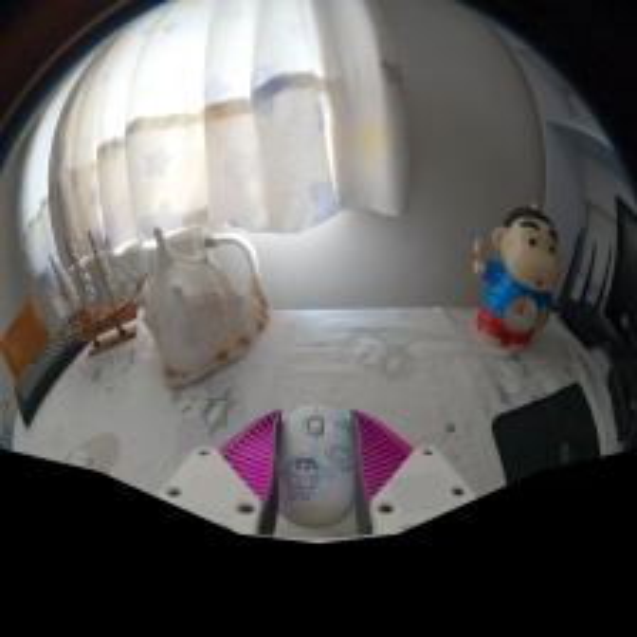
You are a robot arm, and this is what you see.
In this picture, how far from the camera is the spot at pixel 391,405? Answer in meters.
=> About 0.269 meters from the camera.
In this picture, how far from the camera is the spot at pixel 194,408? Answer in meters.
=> About 0.268 meters from the camera.
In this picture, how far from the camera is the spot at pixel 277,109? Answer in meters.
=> About 0.313 meters from the camera.
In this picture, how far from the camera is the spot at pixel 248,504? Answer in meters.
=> About 0.063 meters from the camera.
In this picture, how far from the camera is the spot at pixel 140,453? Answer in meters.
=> About 0.202 meters from the camera.
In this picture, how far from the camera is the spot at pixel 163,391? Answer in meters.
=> About 0.286 meters from the camera.
